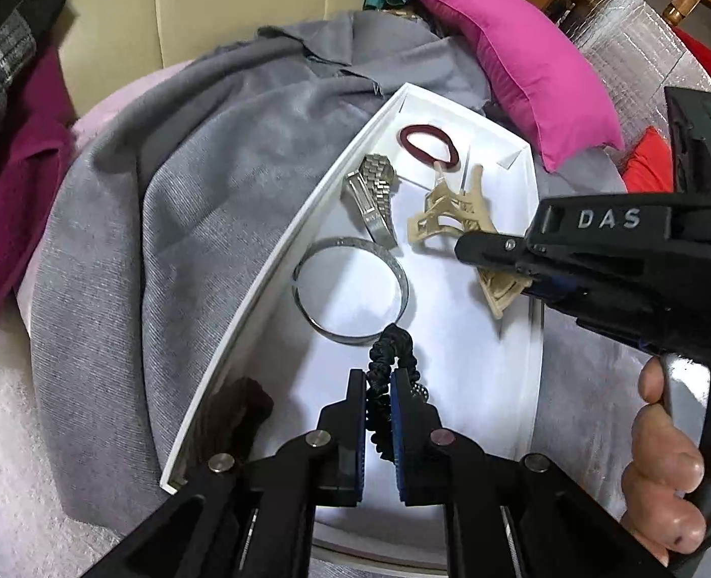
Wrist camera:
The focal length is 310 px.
How far away from the viewer does the grey blanket @ (172, 235) sit?
0.145 m

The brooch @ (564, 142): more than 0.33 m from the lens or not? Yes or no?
Brooch not found

How much distance separates the camera from the spot at (305, 454)?
0.068 m

